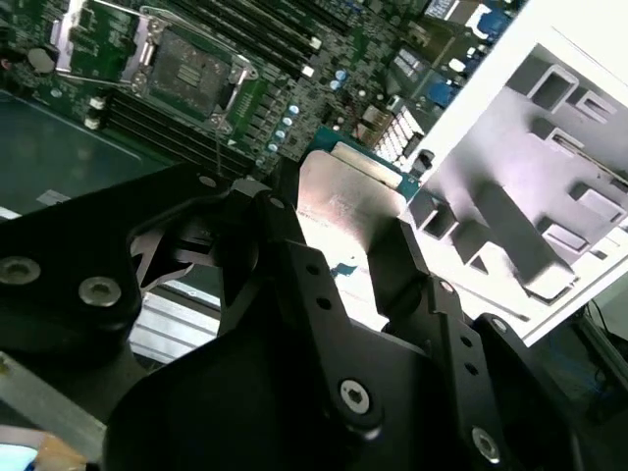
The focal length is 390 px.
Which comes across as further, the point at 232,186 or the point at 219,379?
the point at 232,186

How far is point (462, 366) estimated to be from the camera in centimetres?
8.5

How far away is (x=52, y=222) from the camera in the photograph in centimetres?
7.4

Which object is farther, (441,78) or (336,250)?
(441,78)

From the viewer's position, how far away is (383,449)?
64 millimetres

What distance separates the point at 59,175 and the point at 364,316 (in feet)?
1.22

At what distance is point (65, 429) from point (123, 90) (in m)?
0.34

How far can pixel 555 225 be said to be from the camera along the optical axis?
1.345 ft

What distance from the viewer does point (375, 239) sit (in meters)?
0.16

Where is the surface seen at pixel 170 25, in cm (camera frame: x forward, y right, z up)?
(31.0, -11.5, 16.7)

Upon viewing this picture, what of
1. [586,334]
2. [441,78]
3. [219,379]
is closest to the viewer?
[219,379]

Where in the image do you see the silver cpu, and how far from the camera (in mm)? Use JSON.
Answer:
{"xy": [343, 196], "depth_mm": 149}

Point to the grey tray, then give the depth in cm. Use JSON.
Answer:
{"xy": [549, 176], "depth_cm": 39.1}

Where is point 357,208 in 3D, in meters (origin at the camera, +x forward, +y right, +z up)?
(0.152, 0.018, 0.009)

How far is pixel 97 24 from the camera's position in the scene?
1.028 ft

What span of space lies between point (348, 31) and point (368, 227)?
0.722 ft

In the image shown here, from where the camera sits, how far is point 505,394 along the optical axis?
9.9 centimetres

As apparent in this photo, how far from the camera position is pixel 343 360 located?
0.229 feet

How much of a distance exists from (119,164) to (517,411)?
35.3cm
